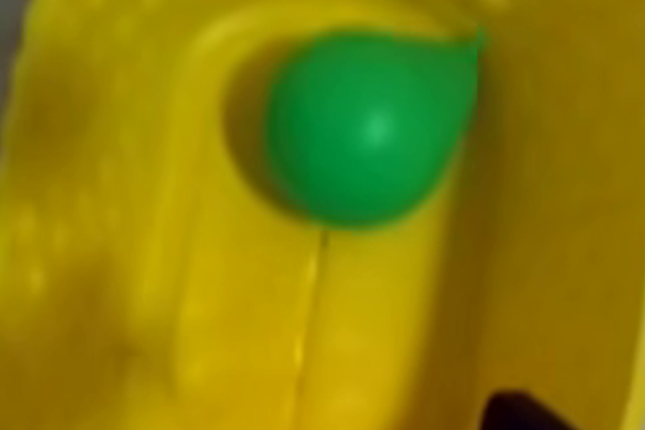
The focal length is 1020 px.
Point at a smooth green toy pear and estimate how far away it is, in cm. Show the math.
Position in the image: (376, 93)
Opposite edges: (363, 226), (378, 32)
Size in the image = √((378 − 363)² + (226 − 32)²) = 195 px
Real size ≈ 6.9 cm
Distance from the camera = focal length × real size / size in the image = 1020 × 6.9 / 195 = 36.1 cm
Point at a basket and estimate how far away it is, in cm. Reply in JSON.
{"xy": [234, 363], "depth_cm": 37.8}
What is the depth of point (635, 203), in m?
0.28
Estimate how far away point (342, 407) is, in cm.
37.2
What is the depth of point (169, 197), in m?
0.39
